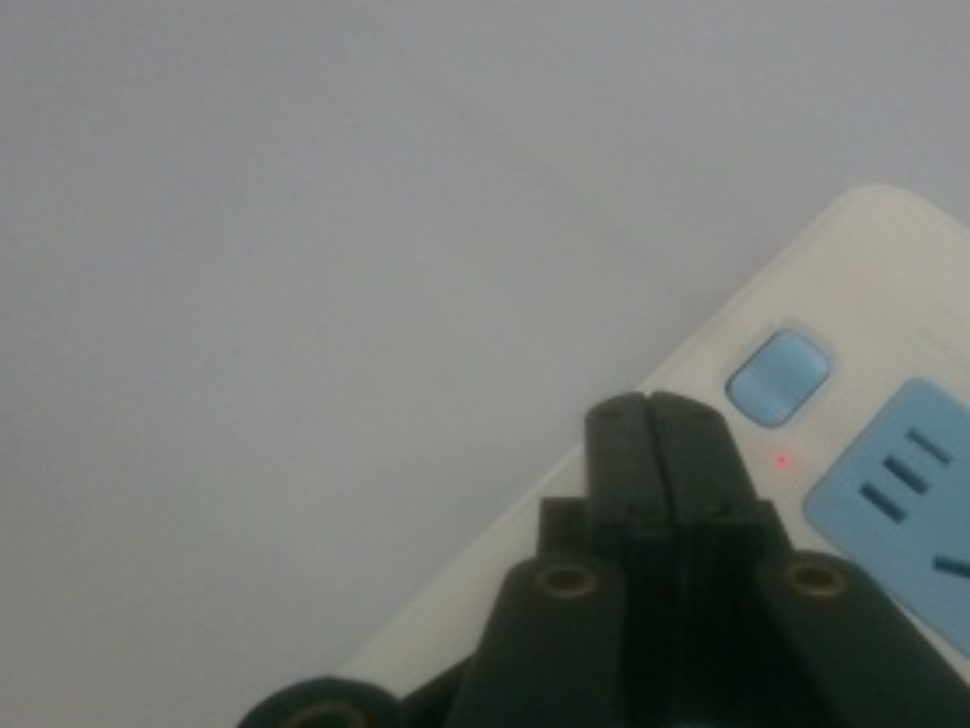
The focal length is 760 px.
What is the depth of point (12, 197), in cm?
17.0
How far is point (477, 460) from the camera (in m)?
0.148
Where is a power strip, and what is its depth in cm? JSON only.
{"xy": [954, 418], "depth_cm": 12.4}
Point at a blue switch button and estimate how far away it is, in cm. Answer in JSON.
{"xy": [779, 379], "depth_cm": 12.6}
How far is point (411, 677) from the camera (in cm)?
8.5
